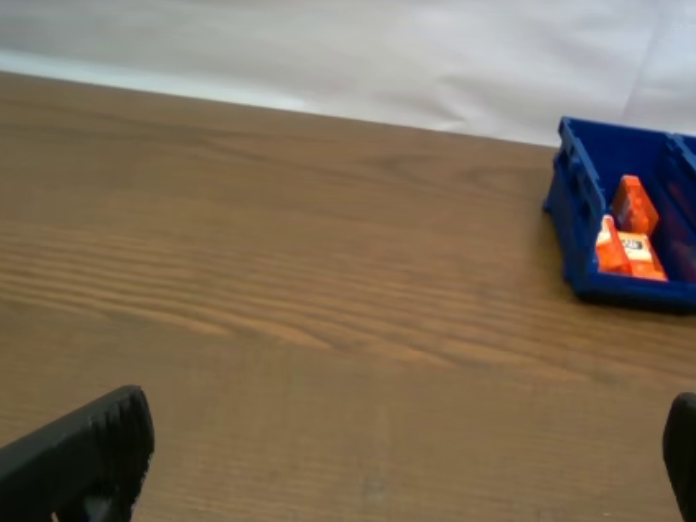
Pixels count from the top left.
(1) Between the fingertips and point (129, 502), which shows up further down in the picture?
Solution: Point (129, 502).
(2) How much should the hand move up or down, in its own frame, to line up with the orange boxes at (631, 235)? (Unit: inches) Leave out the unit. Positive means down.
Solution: 4.7
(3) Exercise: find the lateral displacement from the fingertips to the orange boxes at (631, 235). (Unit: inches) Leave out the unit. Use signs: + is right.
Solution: 6.5
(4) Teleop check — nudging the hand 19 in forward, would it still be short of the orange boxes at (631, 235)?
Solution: Nope.
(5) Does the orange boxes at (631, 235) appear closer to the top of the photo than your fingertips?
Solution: Yep.
